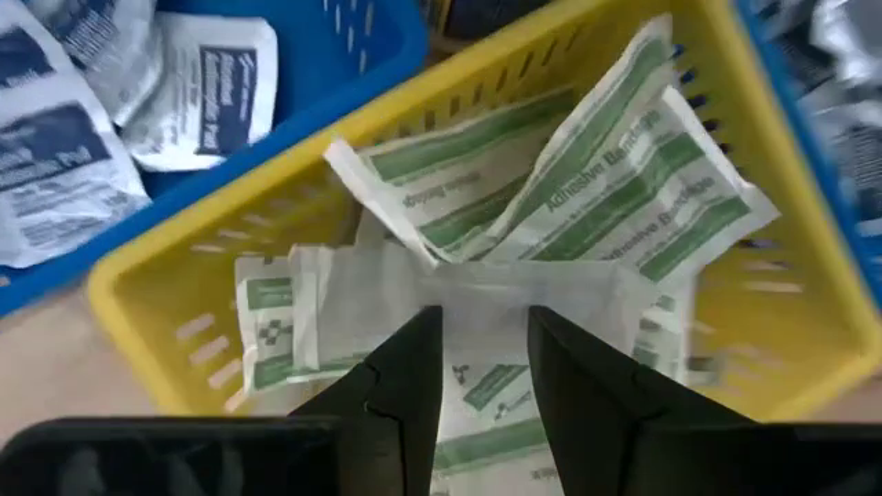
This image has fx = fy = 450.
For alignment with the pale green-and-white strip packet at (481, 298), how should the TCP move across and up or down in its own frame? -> Left by 0.1cm, up by 1.0cm.
